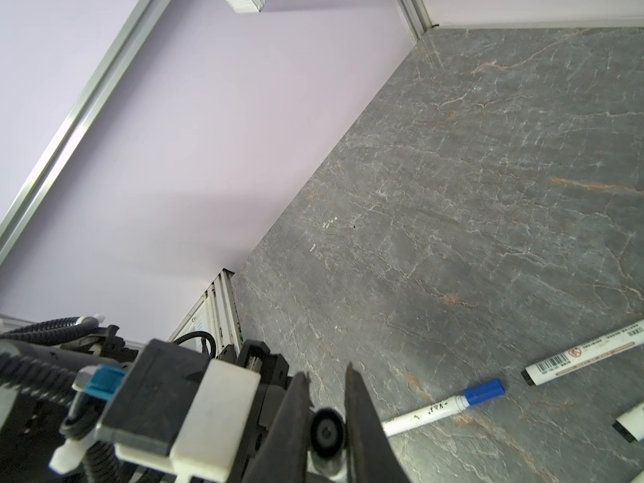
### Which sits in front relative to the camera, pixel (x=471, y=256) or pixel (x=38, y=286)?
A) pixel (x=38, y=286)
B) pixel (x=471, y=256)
B) pixel (x=471, y=256)

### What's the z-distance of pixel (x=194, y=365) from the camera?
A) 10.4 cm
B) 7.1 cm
A) 10.4 cm

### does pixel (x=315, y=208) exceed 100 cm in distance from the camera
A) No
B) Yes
A) No

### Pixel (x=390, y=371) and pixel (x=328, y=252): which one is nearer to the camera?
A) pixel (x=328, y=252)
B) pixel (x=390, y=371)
B) pixel (x=390, y=371)

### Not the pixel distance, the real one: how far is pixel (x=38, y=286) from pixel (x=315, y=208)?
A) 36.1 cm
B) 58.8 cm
B) 58.8 cm

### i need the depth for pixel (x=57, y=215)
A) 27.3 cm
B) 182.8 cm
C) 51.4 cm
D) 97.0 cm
C) 51.4 cm

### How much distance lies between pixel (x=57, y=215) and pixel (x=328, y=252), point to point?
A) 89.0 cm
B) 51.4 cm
B) 51.4 cm

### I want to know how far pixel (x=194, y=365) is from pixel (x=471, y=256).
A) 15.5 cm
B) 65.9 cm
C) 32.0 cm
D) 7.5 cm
C) 32.0 cm

